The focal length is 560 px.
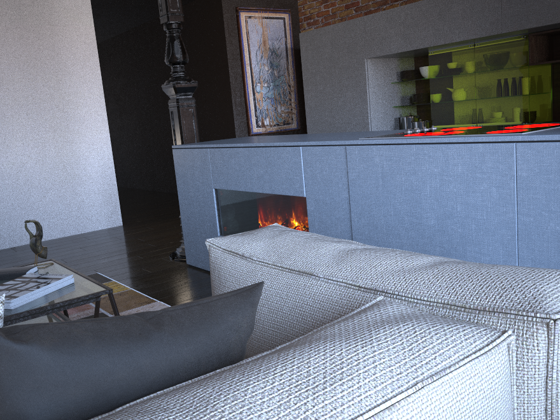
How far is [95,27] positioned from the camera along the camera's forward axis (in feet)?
26.1

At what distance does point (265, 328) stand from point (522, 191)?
1060mm

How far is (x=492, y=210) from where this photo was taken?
1.96m

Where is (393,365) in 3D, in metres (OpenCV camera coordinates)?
(0.15, 0.20, 0.73)

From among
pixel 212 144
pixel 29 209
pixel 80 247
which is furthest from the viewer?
pixel 29 209

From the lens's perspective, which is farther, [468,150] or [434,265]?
[468,150]

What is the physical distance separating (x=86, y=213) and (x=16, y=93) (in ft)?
4.23

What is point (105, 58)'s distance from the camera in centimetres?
927

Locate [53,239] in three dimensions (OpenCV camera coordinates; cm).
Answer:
(-218, 28, 541)

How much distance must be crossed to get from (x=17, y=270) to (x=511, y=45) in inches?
158

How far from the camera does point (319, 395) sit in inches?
26.4

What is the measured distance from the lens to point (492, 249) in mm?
1990

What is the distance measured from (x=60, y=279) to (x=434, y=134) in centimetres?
157

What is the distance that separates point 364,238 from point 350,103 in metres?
3.36

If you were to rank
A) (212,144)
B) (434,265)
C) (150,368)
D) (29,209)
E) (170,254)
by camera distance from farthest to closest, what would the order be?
(29,209), (170,254), (212,144), (434,265), (150,368)

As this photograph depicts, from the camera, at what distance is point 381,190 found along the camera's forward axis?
7.75 ft

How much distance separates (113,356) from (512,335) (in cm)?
56

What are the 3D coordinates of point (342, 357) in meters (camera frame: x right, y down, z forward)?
(0.08, 0.20, 0.74)

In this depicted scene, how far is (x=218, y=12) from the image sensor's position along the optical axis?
6.45 metres

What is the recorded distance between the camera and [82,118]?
5.52 m

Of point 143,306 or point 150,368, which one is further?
point 143,306

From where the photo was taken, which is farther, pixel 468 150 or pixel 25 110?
pixel 25 110

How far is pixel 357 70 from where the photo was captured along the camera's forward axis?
5.46m
